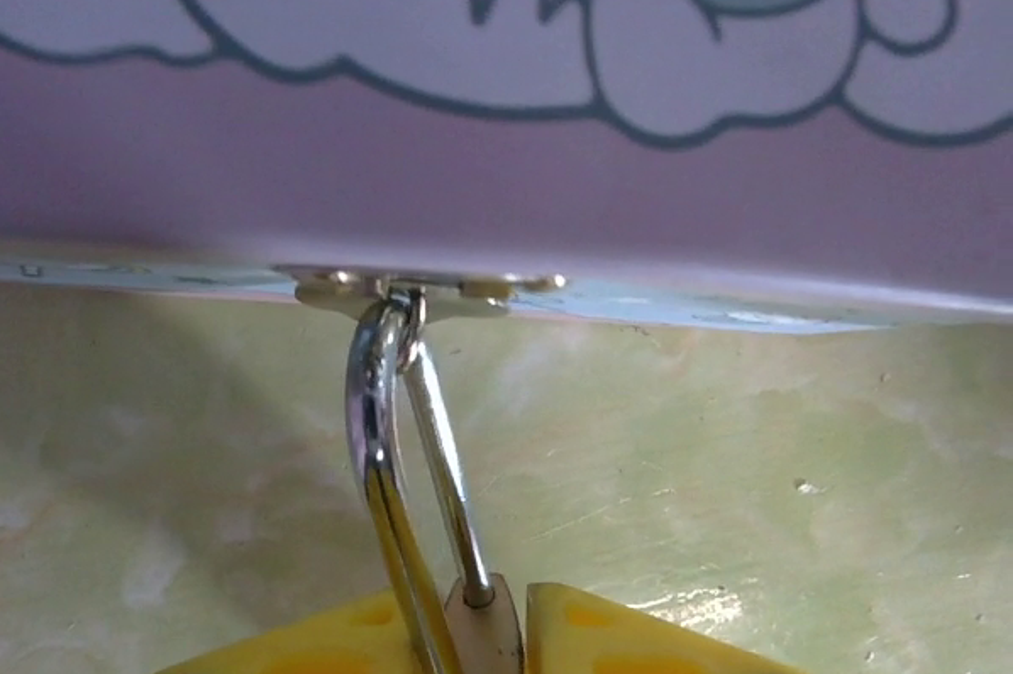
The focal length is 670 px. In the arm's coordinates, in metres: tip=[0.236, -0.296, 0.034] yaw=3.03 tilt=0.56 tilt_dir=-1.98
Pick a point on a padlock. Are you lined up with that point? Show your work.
Padlock: at (483, 647)
Where the gripper would land: (478, 575)
Error right in the picture ~ -0.002 m
Error up in the picture ~ -0.004 m
Picture right, in the arm's axes = (cos(yaw), sin(yaw)) = (cos(3.03), sin(3.03)) = (-0.994, 0.111)
Picture up, in the arm's axes = (-sin(yaw), cos(yaw)) = (-0.111, -0.994)
Move = error right * picture right + error up * picture up = -0.002 * (-0.994, 0.111) + (-0.004) * (-0.111, -0.994) = (0.002, 0.004) m
New position = tip + move = (0.236, -0.296) + (0.002, 0.004) = (0.238, -0.292) m
Length of the move = sqrt(0.002**2 + 0.004**2) = 0.004 m
Lined up (within 0.02 m)? 0.004 < 0.02, so yes
